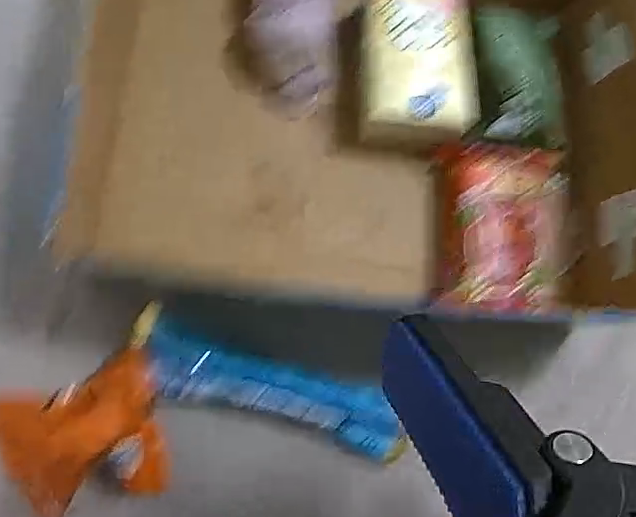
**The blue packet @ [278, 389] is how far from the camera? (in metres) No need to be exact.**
Maybe 0.31 metres.

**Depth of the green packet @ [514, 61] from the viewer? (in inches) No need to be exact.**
Depth: 14 inches.

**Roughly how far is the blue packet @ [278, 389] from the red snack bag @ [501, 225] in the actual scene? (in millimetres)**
approx 160 millimetres

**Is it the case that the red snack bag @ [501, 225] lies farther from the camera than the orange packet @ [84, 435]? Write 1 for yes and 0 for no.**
1

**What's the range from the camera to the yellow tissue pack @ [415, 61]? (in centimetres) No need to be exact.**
34 centimetres, roughly.

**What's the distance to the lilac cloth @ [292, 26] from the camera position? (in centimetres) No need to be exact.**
About 32 centimetres from the camera.

